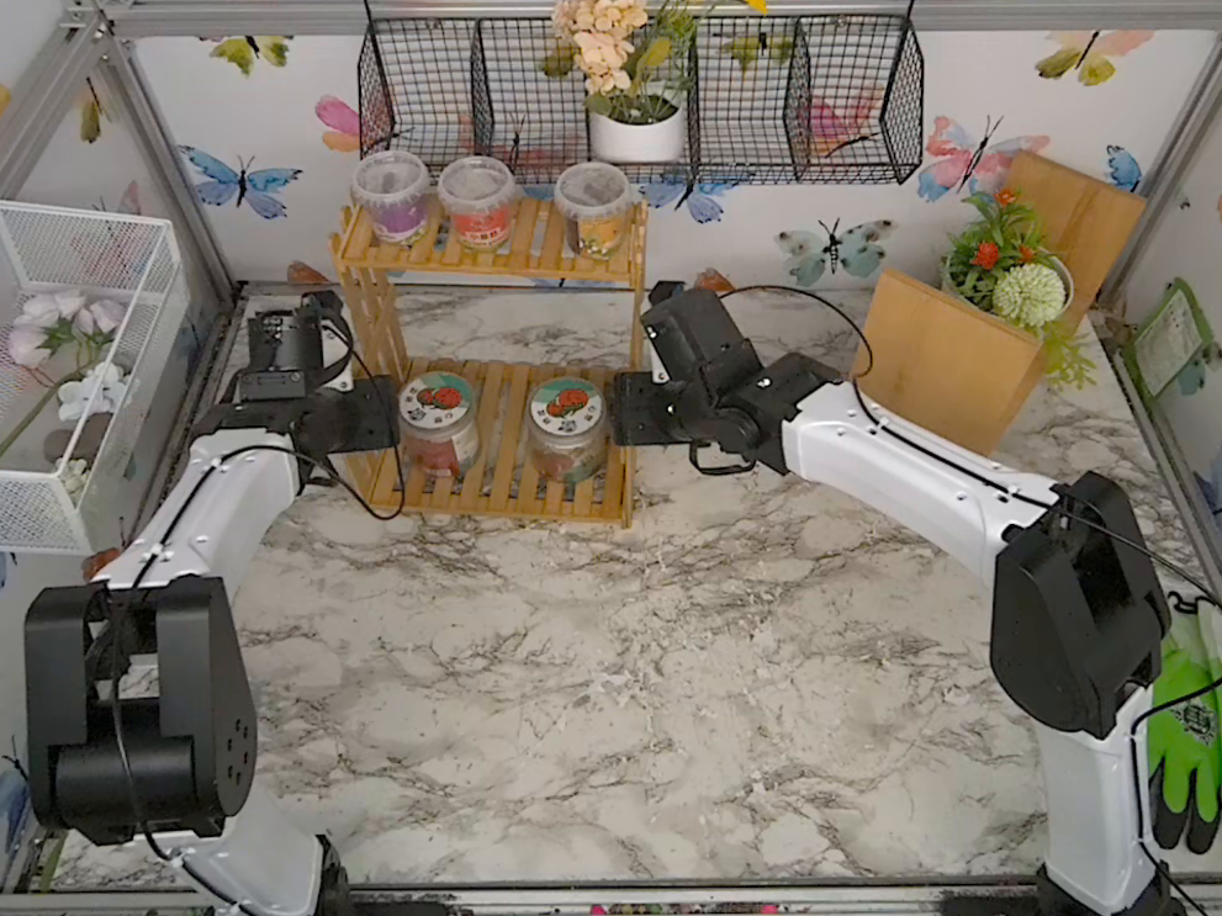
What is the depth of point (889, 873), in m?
0.799
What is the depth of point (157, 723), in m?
0.459
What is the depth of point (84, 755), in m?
0.463
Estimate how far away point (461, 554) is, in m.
0.990
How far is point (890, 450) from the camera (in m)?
0.601
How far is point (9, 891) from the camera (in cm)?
83.0
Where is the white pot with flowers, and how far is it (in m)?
(628, 48), 0.837 m
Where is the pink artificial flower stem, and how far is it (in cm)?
(53, 333), 75.4 cm
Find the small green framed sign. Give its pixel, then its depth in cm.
(1178, 332), 112.1 cm
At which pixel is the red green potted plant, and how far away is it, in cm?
(1001, 266), 93.8 cm
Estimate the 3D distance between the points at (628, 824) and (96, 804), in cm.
48.5
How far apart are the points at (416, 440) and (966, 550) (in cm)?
60.5
